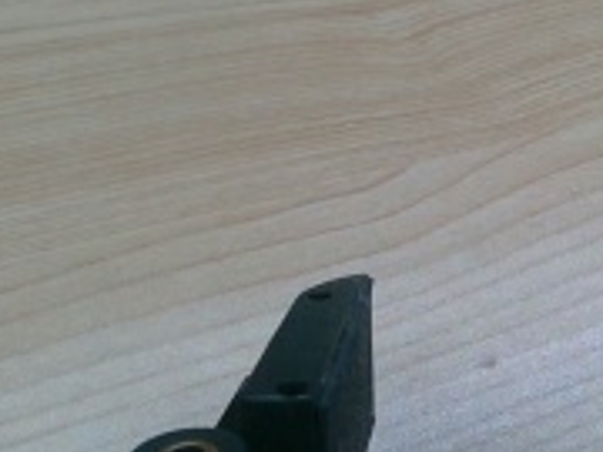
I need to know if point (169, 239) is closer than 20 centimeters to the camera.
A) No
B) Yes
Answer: B
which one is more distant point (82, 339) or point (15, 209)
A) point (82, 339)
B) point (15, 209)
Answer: B
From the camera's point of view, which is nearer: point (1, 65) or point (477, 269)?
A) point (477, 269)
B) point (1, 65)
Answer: A
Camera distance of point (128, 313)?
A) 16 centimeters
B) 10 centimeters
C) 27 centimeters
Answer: A
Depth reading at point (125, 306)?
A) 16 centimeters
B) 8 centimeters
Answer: A
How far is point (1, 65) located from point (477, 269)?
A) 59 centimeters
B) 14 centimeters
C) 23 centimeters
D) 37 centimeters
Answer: B
